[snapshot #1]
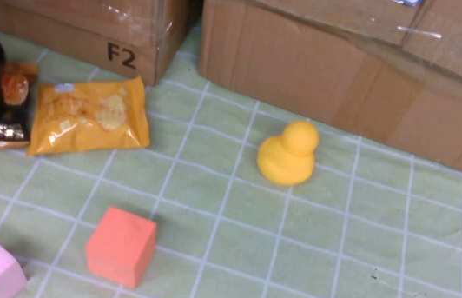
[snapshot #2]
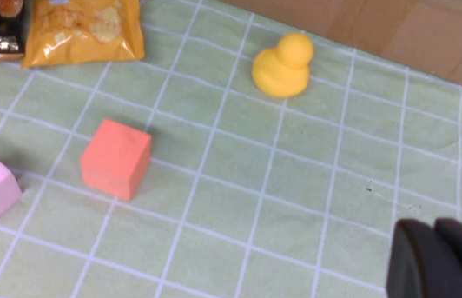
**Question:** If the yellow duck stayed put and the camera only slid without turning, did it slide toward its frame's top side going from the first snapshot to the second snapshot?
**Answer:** no

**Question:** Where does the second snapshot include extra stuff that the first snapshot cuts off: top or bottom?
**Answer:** bottom

